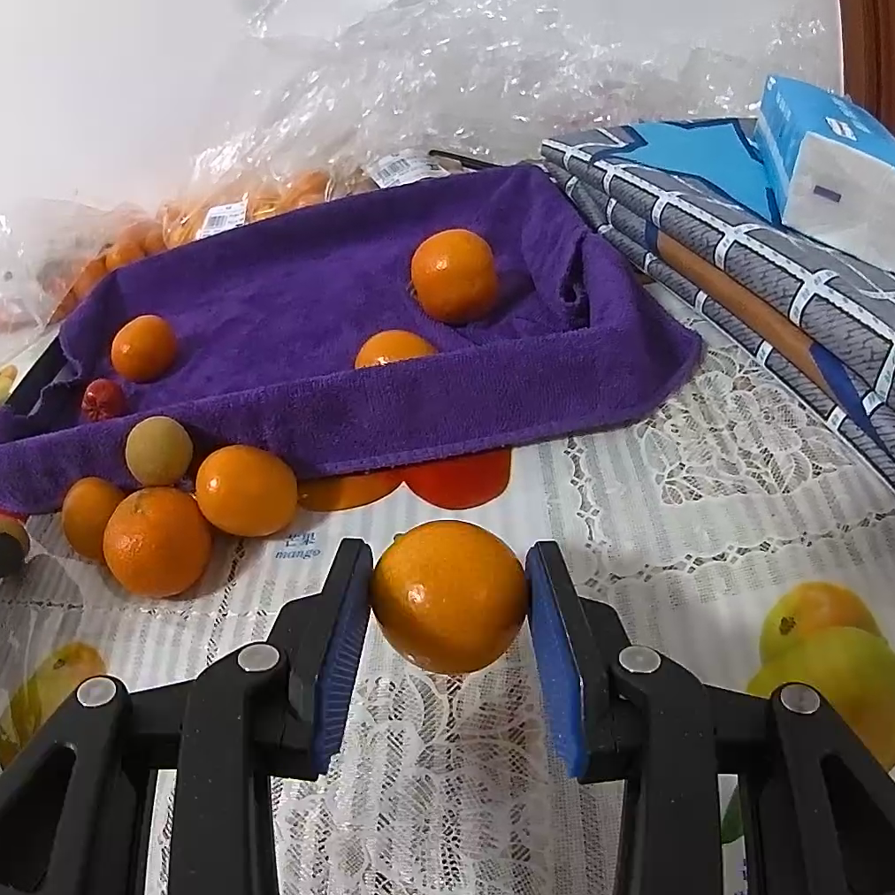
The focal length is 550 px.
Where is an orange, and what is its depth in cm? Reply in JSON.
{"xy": [446, 587], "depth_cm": 10.2}
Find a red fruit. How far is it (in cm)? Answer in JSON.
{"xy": [102, 400], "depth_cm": 24.5}
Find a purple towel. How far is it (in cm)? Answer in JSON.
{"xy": [273, 303], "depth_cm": 31.3}
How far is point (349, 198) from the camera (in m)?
0.342
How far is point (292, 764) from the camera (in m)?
0.061
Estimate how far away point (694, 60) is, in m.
0.390
